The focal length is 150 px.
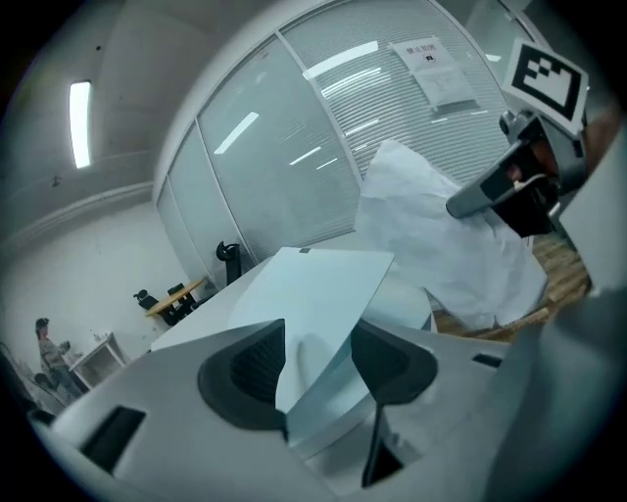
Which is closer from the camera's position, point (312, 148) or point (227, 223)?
point (312, 148)

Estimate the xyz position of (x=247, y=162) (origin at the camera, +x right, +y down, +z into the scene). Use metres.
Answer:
(-0.517, -0.652, 0.966)

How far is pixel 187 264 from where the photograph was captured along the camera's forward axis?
2036 millimetres

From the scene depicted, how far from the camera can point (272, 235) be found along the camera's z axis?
3.728ft

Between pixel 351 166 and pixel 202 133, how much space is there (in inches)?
58.09

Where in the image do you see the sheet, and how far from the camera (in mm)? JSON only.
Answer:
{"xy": [442, 245], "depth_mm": 148}

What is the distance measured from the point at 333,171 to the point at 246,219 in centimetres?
80.9

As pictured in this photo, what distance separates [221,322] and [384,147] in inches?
25.27

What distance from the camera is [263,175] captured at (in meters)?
0.964

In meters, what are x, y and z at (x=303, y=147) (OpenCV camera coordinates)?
(-0.078, -0.618, 0.800)

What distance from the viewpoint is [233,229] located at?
127.4cm

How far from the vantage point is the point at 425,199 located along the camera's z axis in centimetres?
15.5

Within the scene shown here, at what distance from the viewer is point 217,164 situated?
1069 millimetres

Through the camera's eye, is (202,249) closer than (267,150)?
No

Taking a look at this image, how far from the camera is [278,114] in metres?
0.753

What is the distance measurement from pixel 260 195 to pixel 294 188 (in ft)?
0.982

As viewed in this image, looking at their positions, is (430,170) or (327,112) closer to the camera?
(430,170)

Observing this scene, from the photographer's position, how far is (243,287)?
69.9cm
